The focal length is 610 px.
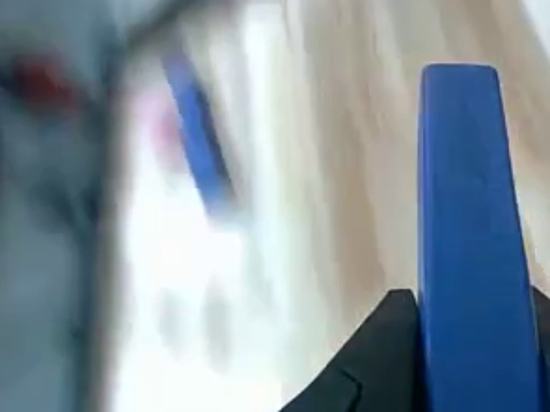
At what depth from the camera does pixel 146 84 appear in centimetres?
65.7

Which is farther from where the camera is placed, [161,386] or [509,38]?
[161,386]

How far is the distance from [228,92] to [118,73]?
0.214m

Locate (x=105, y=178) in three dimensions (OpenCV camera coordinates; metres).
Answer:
(-0.161, -0.027, 0.640)

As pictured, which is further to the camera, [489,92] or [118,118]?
[118,118]

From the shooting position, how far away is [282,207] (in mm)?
436

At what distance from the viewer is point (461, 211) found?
8.9cm

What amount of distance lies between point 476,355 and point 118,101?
65.5cm

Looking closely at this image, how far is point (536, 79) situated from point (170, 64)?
409 mm

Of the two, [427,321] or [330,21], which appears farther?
[330,21]

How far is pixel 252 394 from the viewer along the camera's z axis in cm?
38.9

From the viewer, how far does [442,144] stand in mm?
98

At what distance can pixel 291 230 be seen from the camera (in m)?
0.421

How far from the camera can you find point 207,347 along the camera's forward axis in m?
0.435

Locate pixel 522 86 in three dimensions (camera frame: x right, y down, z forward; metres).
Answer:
(0.140, -0.069, 0.326)

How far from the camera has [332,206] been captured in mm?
401

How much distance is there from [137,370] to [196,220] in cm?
12.1

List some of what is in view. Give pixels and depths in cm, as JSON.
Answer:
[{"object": "purple block", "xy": [470, 304], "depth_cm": 7.9}]
